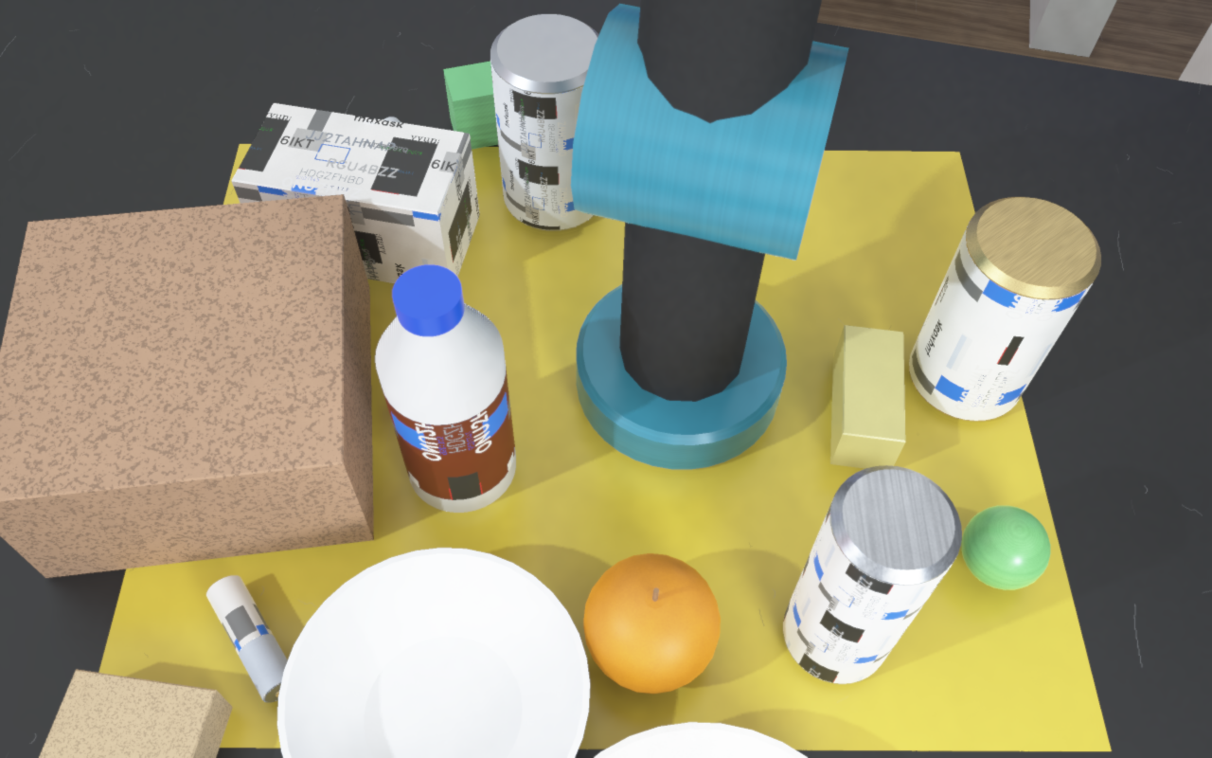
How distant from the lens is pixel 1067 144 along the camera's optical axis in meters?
0.736

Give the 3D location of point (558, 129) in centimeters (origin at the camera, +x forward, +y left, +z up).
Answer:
(60.8, 2.7, 14.3)

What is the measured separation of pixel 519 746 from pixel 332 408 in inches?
7.19

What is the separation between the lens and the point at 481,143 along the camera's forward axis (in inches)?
28.45

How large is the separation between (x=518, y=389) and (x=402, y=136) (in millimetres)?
165

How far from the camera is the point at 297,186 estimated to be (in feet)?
1.986

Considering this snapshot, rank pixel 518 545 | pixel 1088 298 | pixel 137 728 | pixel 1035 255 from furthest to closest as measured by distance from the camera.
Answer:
pixel 1088 298 → pixel 518 545 → pixel 1035 255 → pixel 137 728

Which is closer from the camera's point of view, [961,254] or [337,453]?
[337,453]

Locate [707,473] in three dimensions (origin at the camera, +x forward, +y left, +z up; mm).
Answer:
(590, -56, -52)

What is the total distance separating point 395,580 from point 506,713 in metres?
0.084

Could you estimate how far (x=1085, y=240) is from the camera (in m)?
0.527

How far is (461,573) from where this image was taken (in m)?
0.526

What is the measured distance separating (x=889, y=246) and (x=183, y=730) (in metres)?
0.489

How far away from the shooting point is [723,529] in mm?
571

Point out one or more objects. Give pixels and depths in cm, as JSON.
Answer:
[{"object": "block", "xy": [867, 398], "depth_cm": 57.8}, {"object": "can", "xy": [1002, 306], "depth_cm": 52.4}]

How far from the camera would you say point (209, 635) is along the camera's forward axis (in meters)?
0.535

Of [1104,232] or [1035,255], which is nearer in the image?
[1035,255]

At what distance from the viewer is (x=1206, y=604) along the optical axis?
0.552 meters
